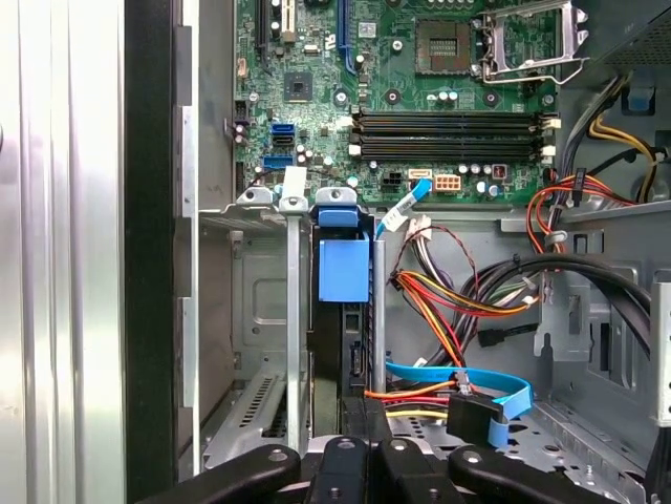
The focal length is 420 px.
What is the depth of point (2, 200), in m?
0.160
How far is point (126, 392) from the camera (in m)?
0.162
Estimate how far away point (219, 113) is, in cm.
28.5
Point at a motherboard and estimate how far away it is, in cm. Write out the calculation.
Location: (367, 93)
Opposite edges: (235, 102), (554, 102)
Span in the image = 554 − 235 = 319 px
True span ≈ 24.3 cm
Depth = focal length × true span / span in the image = 420 × 24.3 / 319 = 32.0 cm
